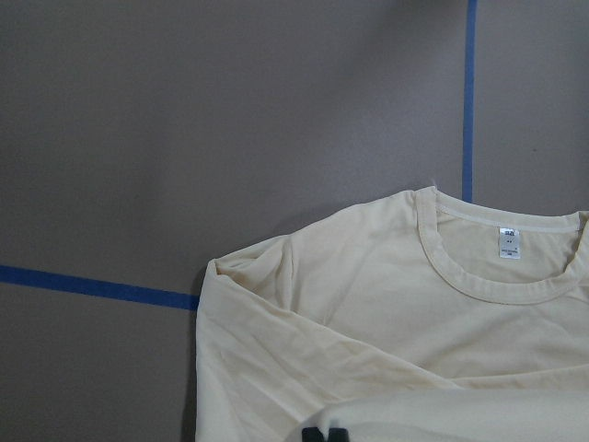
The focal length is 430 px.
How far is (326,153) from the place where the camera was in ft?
1.12

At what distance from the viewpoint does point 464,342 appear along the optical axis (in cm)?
33.3

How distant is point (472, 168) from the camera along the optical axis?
0.38m

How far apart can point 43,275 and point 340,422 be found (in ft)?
0.66

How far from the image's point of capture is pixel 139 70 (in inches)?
12.46

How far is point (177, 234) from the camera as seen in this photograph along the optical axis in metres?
0.30

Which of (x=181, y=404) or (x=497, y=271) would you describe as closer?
(x=181, y=404)

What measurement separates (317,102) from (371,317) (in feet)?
0.58

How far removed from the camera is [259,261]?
0.993 feet

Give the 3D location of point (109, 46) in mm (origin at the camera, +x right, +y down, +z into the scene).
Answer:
(-137, -130, 314)

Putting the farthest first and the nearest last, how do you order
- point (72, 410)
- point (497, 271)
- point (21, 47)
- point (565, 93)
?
point (565, 93), point (497, 271), point (21, 47), point (72, 410)

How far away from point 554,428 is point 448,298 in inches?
4.40

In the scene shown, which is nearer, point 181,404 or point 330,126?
point 181,404

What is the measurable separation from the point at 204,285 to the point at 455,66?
0.30 metres

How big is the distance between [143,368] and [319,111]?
23.1 centimetres

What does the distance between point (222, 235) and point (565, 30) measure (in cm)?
42.9

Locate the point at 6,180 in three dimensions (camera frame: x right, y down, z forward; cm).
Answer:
(-18.6, -2.8, 27.5)

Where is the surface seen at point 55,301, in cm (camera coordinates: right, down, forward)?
(-15.0, 4.9, 26.7)

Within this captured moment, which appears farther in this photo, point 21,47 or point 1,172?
point 21,47

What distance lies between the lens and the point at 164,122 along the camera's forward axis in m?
0.31

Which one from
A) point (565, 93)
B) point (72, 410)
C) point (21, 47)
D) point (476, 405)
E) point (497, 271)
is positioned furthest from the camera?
point (565, 93)

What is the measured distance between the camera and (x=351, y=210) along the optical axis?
0.33 m

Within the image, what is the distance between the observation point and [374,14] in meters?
0.39
